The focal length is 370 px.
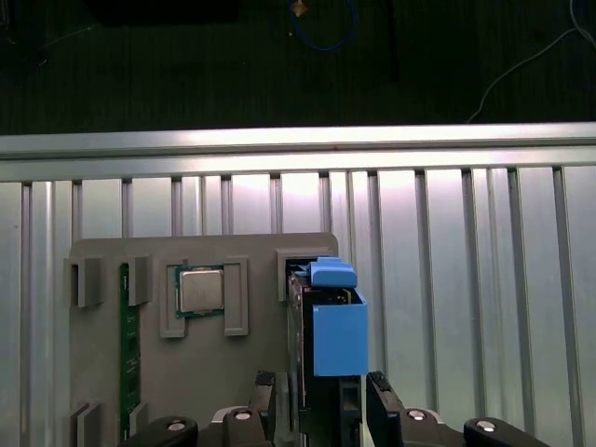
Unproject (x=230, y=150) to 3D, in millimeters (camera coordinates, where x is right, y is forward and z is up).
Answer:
(-55, 297, 62)

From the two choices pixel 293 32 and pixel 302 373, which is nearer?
pixel 302 373

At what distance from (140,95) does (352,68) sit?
25.10 inches

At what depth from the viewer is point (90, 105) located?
1.079m

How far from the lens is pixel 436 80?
111.8 cm

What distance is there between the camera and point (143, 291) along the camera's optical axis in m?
0.270

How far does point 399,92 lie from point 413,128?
894 mm

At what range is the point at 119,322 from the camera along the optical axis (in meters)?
0.277

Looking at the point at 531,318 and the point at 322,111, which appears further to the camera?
the point at 322,111

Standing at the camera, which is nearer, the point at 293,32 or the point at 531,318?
the point at 531,318

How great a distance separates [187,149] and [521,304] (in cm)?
29.9

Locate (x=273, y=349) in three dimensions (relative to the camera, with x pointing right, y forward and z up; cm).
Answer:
(-1.9, 28.1, -9.3)

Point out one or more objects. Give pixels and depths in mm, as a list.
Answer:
- table (447, 280): 296 mm
- gray holder (234, 373): 279 mm

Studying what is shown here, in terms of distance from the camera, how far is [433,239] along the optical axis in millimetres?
297

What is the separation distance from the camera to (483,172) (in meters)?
0.303

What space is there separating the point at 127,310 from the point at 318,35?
3.537ft

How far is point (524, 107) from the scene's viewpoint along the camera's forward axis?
113.2 centimetres

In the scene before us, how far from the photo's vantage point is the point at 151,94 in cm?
108.2
